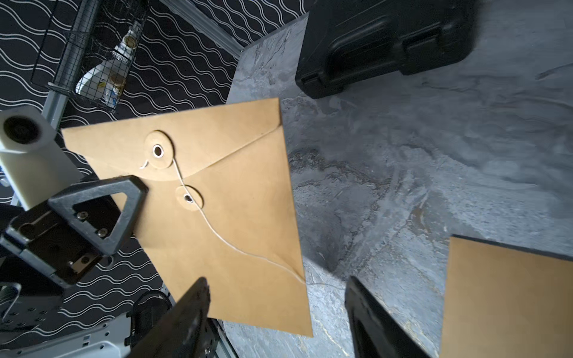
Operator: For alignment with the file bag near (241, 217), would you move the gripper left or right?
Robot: That's left.
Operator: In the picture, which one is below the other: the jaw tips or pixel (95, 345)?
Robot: In the picture, pixel (95, 345) is below the jaw tips.
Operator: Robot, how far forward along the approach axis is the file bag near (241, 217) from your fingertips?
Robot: Still 6.1 cm.
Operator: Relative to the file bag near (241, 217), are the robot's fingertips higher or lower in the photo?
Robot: The robot's fingertips are lower in the photo.
